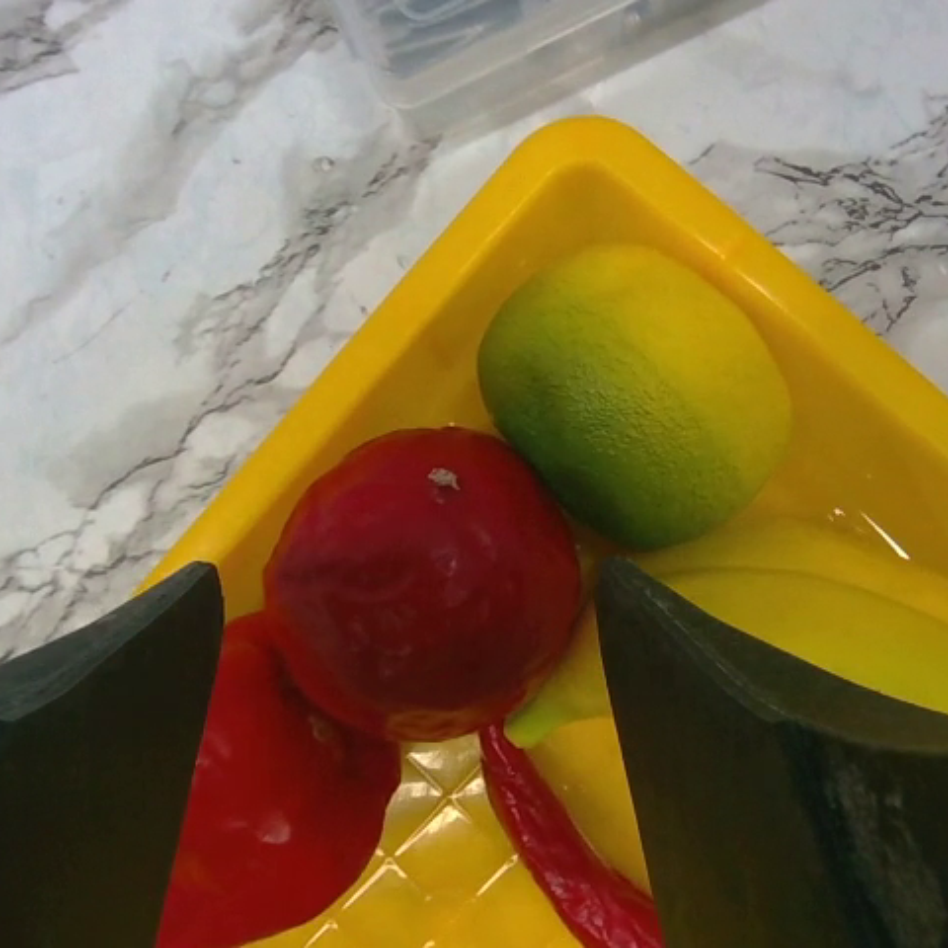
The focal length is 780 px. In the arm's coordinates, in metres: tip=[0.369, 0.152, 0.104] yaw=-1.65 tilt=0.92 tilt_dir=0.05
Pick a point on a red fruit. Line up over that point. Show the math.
Red fruit: pixel (423, 573)
Where the gripper would land: (407, 579)
Offset right in the picture ≈ 0.004 m
Offset up in the picture ≈ 0.001 m
Picture right, in the arm's axes = (cos(yaw), sin(yaw)) = (cos(-1.65), sin(-1.65)) = (-0.079, -0.997)
Picture up, in the arm's axes = (-sin(yaw), cos(yaw)) = (0.997, -0.079)
Move = offset right × picture right + offset up × picture up = 0.004 × (-0.079, -0.997) + 0.001 × (0.997, -0.079) = (0.001, -0.004) m
New position = tip + move = (0.369, 0.152) + (0.001, -0.004) = (0.370, 0.148) m
Length of the move = √(0.001² + (-0.004)²) = 0.004 m
Lined up before the move (within 0.02 m)? 0.004 < 0.02, so yes
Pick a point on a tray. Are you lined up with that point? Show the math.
Tray: pixel (591, 178)
Where the gripper would land: (407, 579)
Offset right in the picture ≈ 0.037 m
Offset up in the picture ≈ 0.085 m
Picture right, in the arm's axes = (cos(yaw), sin(yaw)) = (cos(-1.65), sin(-1.65)) = (-0.079, -0.997)
Picture up, in the arm's axes = (-sin(yaw), cos(yaw)) = (0.997, -0.079)
Move = offset right × picture right + offset up × picture up = 0.037 × (-0.079, -0.997) + 0.085 × (0.997, -0.079) = (0.082, -0.044) m
New position = tip + move = (0.369, 0.152) + (0.082, -0.044) = (0.451, 0.108) m
Length of the move = √(0.082² + (-0.044)²) = 0.093 m
Lined up (within 0.02 m)? 0.093 ≥ 0.02, so no
